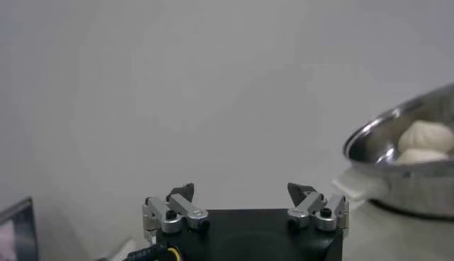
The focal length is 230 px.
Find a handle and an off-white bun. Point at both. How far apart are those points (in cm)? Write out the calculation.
Handle: at (363, 186), depth: about 31.1 cm
Off-white bun: at (428, 135), depth: about 37.6 cm
Gap across the image: about 15.9 cm
Depth gap = 37.6 - 31.1 = 6.5 cm
Total distance = sqrt(gap across the image^2 + depth gap^2) = sqrt(15.9^2 + 6.5^2) = 17.2 cm
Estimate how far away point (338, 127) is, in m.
0.651
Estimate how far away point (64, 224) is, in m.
0.727
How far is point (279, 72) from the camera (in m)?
0.646
